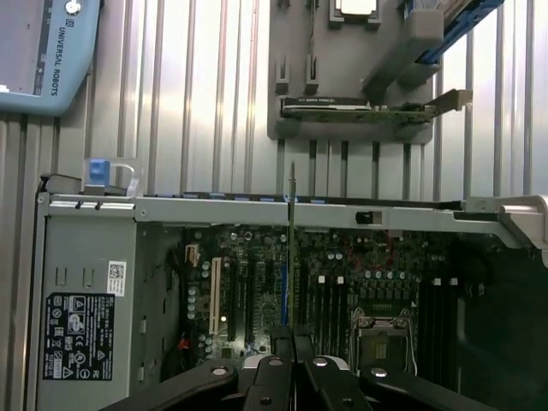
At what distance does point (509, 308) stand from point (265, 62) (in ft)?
1.243

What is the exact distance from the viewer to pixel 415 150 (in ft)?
1.403

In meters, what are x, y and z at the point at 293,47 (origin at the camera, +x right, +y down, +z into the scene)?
(0.025, -0.201, 0.417)

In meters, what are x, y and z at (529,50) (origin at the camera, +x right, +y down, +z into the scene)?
(0.335, -0.208, 0.437)

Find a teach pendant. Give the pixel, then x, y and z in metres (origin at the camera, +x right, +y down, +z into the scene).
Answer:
(42,51), at (-0.266, -0.182, 0.384)

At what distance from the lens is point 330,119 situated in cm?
38.0

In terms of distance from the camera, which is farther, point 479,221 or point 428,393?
point 479,221

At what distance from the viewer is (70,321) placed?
0.806 ft

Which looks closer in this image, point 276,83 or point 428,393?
point 428,393

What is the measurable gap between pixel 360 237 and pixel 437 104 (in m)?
0.165

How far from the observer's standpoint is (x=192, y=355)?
37.5 cm

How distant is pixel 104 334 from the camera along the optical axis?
0.810ft

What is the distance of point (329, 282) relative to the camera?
0.394 metres

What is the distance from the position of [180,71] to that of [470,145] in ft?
1.249

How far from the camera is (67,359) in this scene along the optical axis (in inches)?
9.65

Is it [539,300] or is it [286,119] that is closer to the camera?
[539,300]

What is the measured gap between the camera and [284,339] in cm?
12.3

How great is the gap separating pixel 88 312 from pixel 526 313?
0.364 metres

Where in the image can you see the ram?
(292, 248)
